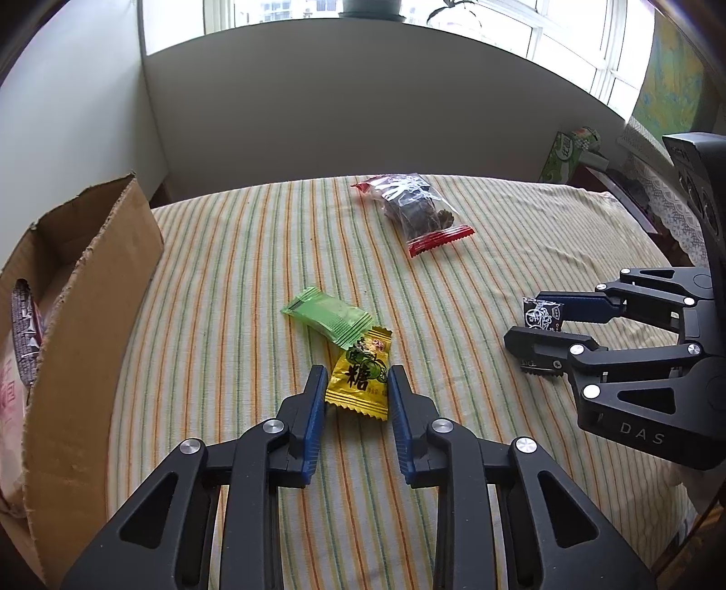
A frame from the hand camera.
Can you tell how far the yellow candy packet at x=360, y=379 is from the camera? Depth: 12 cm.
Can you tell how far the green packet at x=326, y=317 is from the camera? Depth: 14 cm.
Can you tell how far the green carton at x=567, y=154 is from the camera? Depth: 59 cm.
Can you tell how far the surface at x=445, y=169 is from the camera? Depth: 68 cm.
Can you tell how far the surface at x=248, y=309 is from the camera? Depth: 15 cm.
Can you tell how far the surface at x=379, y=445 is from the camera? Depth: 11 cm.
